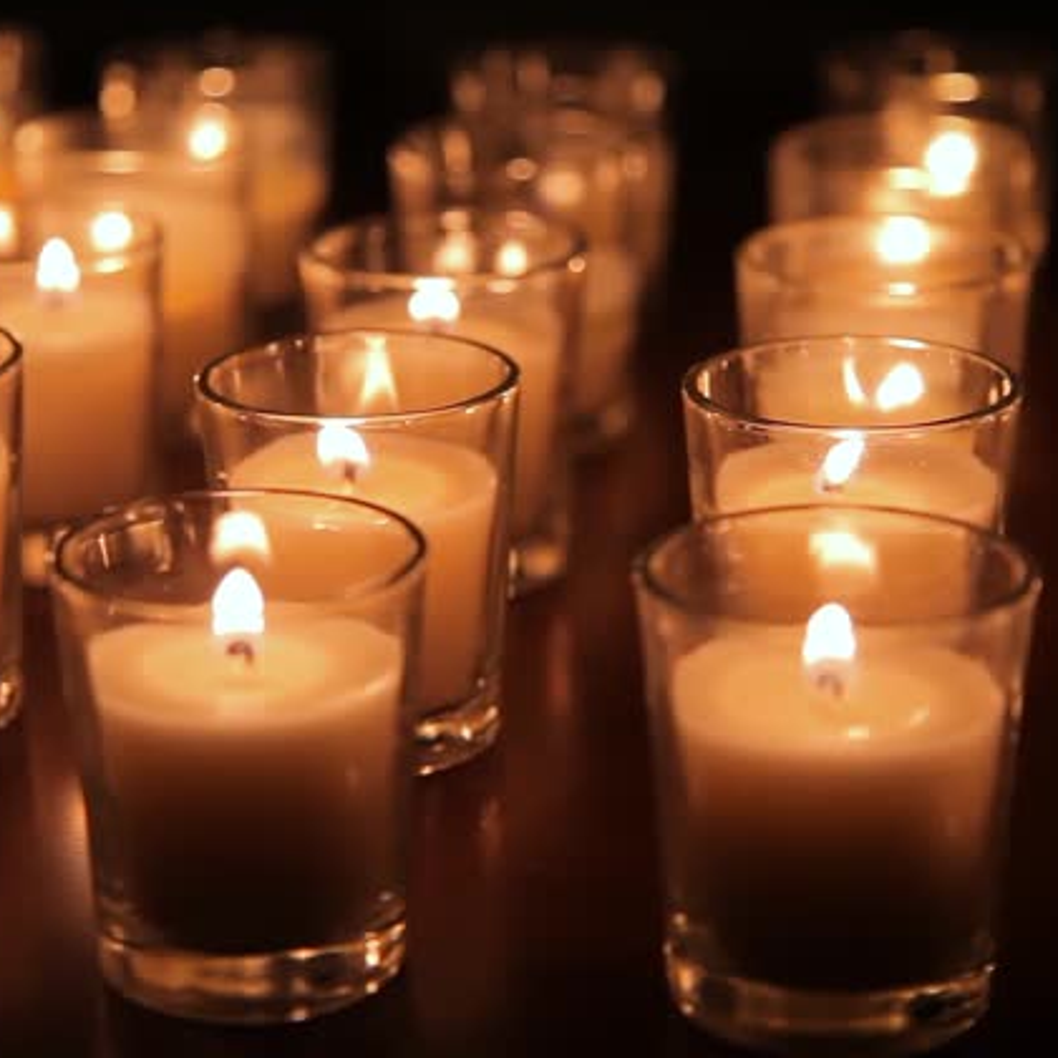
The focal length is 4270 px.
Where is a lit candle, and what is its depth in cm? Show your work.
Location: (835, 802)
Edge pixels: (794, 636), (875, 988)
Span in the image = √((875 − 794)² + (988 − 636)²) = 361 px
Physical span ≈ 5.1 cm
Distance = focal length × physical span ÷ span in the image = 4270 × 5.1 ÷ 361 = 60.3 cm
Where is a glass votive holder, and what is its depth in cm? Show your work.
Location: (243, 744)
Edge pixels: (233, 492), (258, 1021)
Span in the image = √((258 − 233)² + (1021 − 492)²) = 530 px
Physical span ≈ 7.7 cm
Distance = focal length × physical span ÷ span in the image = 4270 × 7.7 ÷ 530 = 62.0 cm
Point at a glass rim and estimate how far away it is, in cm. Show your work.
Location: (900, 515)
Edge pixels: (643, 550), (1036, 565)
Span in the image = √((1036 − 643)² + (565 − 550)²) = 393 px
Physical span ≈ 5.6 cm
Distance = focal length × physical span ÷ span in the image = 4270 × 5.6 ÷ 393 = 60.8 cm
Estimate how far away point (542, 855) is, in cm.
67.0
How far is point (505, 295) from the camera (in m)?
0.794
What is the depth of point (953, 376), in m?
0.724
